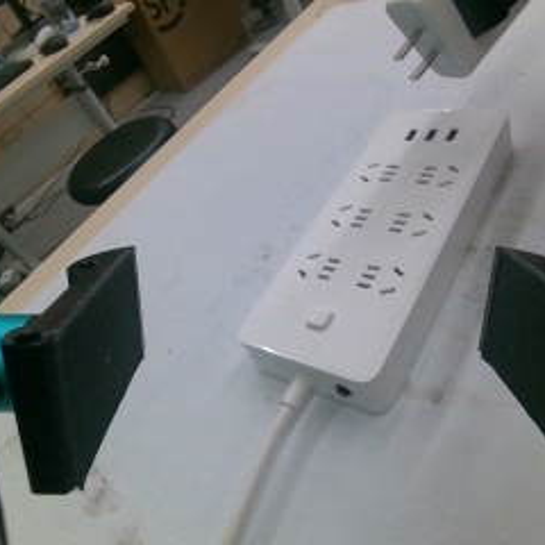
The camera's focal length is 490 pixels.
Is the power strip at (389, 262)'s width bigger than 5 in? No
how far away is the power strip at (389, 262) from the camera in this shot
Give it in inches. 10.5
